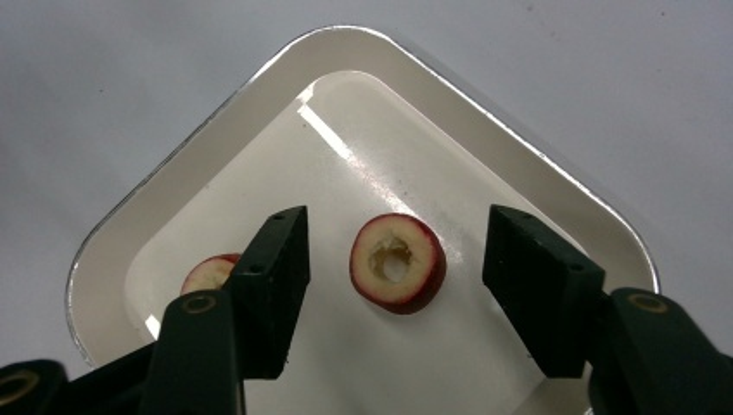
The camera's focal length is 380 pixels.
- the tray seen at <215, 130> range from camera: 14.0 centimeters
- distant one of point <70, 106>, point <75, 346>: point <70, 106>
- point <619, 116> range from camera: 13.4 centimeters
- point <222, 168> depth: 15.0 centimeters
- camera-to-point <40, 350> distance: 14.6 centimeters
